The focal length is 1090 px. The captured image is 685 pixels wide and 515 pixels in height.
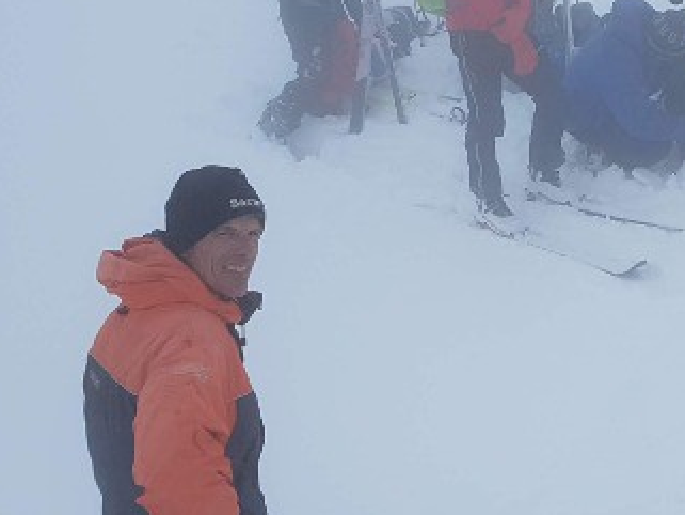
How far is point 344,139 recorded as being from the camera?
23.8 ft

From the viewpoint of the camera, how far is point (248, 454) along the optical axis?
2629 mm

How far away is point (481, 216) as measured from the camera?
6.04 m

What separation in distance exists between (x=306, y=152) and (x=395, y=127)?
614mm

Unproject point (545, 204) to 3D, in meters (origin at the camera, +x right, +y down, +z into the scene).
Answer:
(1.14, -0.29, 6.19)

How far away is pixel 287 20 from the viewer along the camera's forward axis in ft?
23.7

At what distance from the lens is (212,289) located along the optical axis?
8.48 ft

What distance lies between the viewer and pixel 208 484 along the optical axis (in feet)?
7.80

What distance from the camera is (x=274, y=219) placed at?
6496mm

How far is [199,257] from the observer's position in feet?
8.36

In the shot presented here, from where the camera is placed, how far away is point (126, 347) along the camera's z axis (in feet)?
8.12

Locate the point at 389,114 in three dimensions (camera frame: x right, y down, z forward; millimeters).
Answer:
(304, -966, 7489)

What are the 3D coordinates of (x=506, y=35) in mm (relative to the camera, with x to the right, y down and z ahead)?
(845, -1168, 5691)
